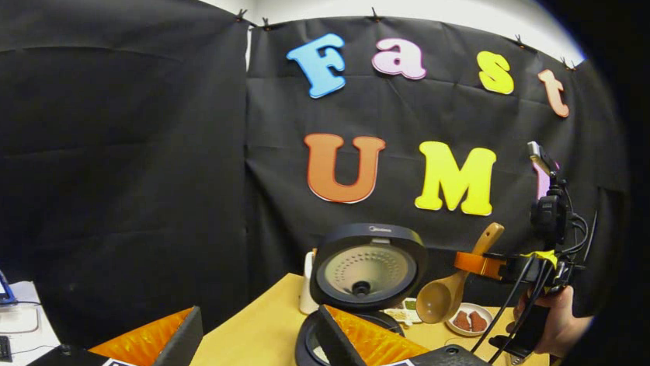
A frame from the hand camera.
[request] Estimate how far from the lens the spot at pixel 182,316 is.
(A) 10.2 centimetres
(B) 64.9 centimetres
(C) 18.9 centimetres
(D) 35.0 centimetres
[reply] A
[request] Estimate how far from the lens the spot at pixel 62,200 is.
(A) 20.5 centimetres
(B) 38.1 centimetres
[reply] B
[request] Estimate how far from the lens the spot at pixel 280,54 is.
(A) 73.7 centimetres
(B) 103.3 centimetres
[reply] B
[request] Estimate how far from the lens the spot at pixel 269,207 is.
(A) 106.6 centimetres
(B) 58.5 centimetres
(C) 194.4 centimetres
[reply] A
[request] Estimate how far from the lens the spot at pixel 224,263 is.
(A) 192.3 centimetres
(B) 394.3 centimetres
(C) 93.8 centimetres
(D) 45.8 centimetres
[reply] C
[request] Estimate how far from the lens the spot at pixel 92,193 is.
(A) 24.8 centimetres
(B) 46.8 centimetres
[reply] B
